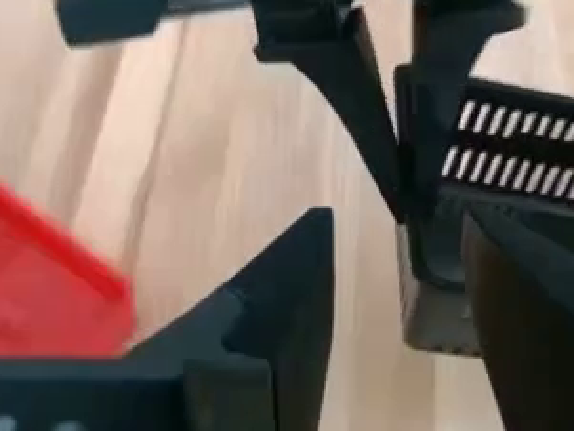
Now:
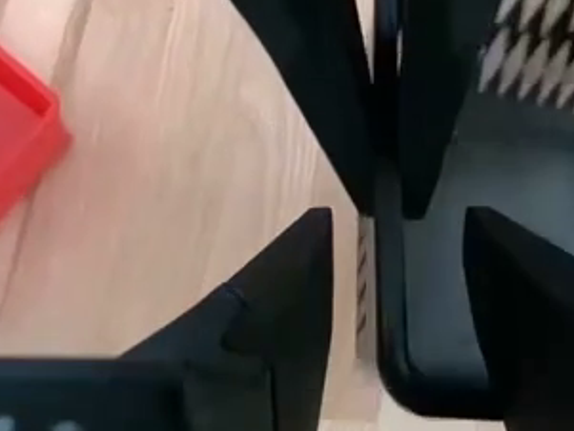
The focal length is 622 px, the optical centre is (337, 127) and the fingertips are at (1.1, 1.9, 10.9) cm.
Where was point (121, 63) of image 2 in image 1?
[177, 247]
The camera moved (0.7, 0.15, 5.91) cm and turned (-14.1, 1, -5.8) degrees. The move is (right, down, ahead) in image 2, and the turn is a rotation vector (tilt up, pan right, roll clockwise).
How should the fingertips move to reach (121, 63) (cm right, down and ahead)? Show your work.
In image 1: (177, 247)
Lens distortion: small
With the camera's turn undone = (177, 247) rotated by (14.1, -1, 5.8) degrees = (164, 76)
Disparity in x = 164 − 121 = 43 px
Pixels from centre = 164 − 337 = -173 px
Depth = (focal length × move right − pixels from centre × move ahead) ÷ disparity = (622 × 0.7 − (-173) × 5.91) ÷ 43 = (435.4 − (-1022.43)) ÷ 43 = 1457.83 ÷ 43 = 33.9 cm
Right of the camera = (x − centre x) × depth ÷ focal length = (121 − 337) × 33.9 ÷ 622 = -11.8 cm
Down from the camera = (y − centre y) × depth ÷ focal length = (63 − 127) × 33.9 ÷ 622 = -3.5 cm
From the fingertips = (right, down, depth) − fingertips = (-11.8, -3.5, 33.9) − (1.1, 1.9, 10.9) = (-12.9, -5.4, 23.0) cm
Would the fingertips close on that exact spot? no
